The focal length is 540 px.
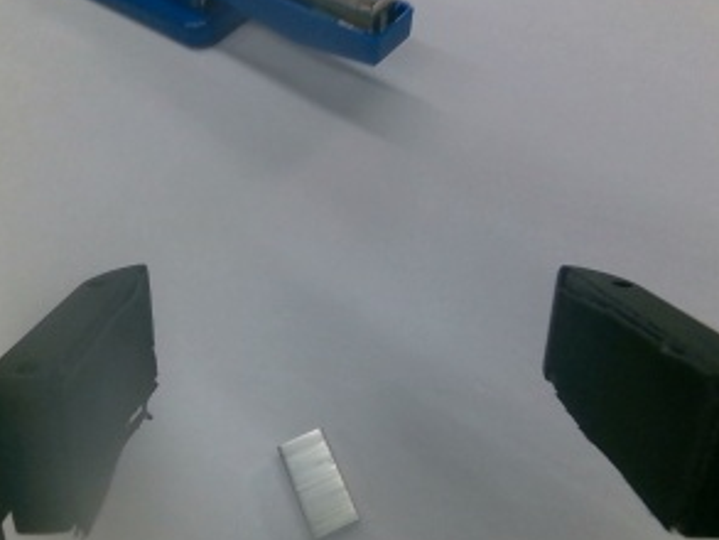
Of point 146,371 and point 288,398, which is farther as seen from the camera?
point 288,398

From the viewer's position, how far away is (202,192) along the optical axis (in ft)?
0.616

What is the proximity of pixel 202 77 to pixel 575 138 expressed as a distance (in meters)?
0.149

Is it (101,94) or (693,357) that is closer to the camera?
(693,357)

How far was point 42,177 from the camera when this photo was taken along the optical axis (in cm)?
18.9

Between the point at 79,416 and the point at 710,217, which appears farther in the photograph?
the point at 710,217

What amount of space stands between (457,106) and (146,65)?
13.3cm

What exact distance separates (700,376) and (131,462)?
13.4cm

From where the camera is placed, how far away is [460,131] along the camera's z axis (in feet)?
0.669

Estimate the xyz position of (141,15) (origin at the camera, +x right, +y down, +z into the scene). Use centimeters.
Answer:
(-10.0, -11.6, 23.1)

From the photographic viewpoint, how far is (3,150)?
196mm

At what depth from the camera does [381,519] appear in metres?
0.139

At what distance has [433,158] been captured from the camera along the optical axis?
19.8 centimetres

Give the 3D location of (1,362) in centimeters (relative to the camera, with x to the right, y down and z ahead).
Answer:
(-4.4, 1.1, 6.1)

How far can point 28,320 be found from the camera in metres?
0.162

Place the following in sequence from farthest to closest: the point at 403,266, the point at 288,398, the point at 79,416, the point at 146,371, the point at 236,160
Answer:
the point at 236,160 → the point at 403,266 → the point at 288,398 → the point at 146,371 → the point at 79,416

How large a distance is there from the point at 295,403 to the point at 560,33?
189 mm

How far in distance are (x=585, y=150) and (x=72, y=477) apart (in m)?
0.193

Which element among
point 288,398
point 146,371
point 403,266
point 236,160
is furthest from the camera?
point 236,160

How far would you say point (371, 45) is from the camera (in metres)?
0.181

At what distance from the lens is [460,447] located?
14.8 centimetres

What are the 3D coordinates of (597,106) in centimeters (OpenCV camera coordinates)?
(9.0, -6.2, 21.1)

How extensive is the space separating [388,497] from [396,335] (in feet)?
0.149
